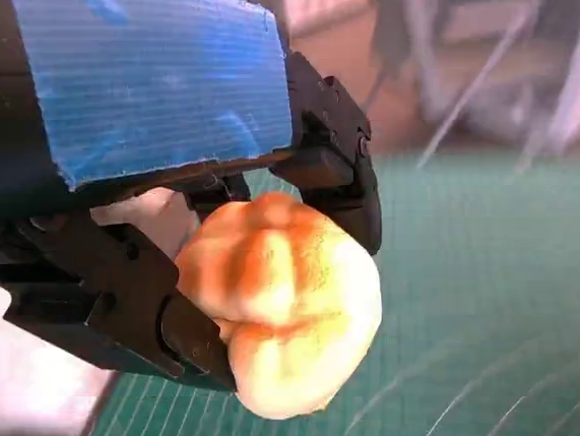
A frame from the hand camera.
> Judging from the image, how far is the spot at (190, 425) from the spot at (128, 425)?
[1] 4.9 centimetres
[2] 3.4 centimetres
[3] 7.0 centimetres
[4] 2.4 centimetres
2
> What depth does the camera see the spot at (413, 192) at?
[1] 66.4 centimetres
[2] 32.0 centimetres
2
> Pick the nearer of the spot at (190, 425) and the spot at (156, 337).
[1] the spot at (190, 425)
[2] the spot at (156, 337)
2
